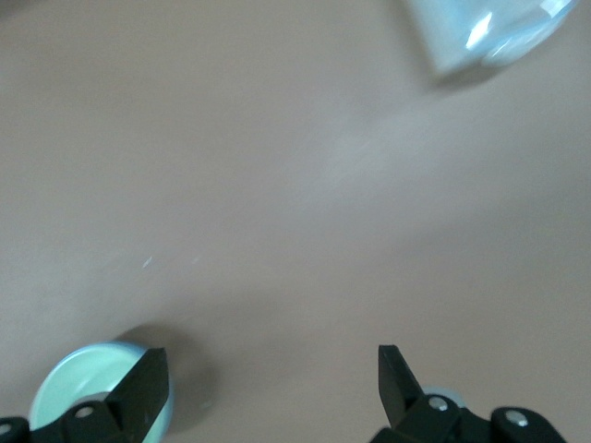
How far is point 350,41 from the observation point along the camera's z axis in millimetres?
435

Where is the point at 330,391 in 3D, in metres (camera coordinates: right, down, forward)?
(0.039, 0.204, 0.429)

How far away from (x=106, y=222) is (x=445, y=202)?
40.9cm

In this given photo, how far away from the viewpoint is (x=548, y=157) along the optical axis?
0.44m

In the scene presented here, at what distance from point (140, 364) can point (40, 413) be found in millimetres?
336

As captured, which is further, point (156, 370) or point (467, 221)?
point (467, 221)

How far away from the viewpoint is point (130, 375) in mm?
124

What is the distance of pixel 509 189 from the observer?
439 millimetres

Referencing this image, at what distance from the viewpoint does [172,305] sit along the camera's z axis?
0.43 m

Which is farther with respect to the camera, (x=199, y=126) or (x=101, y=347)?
(x=199, y=126)

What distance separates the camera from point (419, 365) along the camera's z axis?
1.410 feet

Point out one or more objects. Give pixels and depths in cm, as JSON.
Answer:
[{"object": "bowl", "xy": [78, 383], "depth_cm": 38.6}]

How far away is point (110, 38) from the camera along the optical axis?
16.69 inches

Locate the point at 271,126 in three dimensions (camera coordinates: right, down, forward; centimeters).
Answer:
(-3.2, -11.6, 42.9)

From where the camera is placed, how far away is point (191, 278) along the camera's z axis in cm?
43.0

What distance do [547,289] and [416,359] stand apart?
18.4cm

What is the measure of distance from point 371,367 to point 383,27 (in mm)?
416

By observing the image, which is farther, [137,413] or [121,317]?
[121,317]
